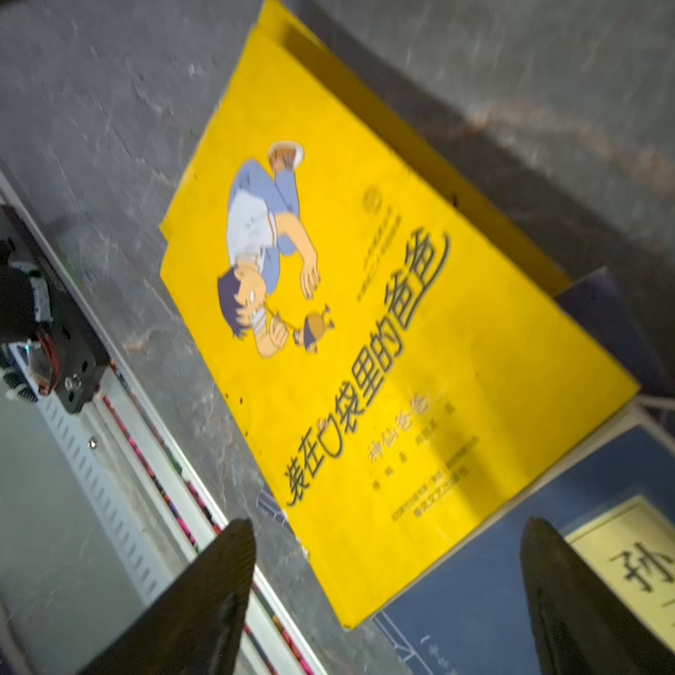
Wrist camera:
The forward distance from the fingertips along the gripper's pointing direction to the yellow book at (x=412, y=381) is 2 inches.
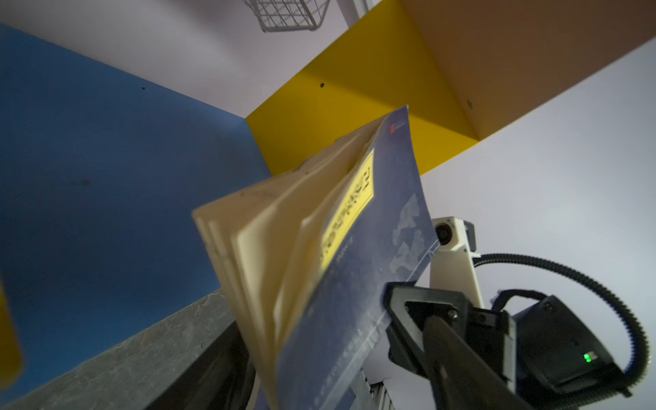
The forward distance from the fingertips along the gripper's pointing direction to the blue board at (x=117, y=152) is 4 inches.
